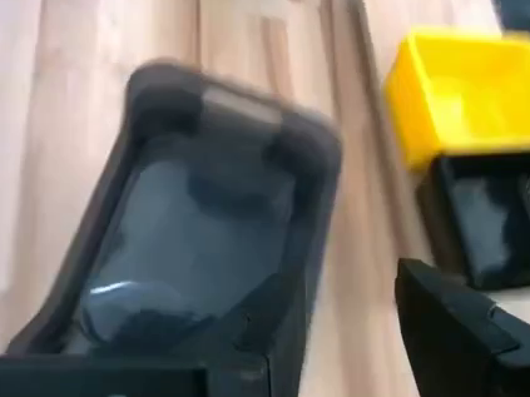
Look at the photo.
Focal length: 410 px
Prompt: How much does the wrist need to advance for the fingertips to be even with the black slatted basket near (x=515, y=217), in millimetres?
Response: About 281 millimetres.

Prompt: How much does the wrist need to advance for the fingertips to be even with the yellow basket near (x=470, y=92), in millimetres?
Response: About 345 millimetres.

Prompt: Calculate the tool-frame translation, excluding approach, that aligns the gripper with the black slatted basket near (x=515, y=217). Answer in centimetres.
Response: Right 18.8 centimetres, then down 10.3 centimetres.

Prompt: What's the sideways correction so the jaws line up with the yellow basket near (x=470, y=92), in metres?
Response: Right 0.149 metres.

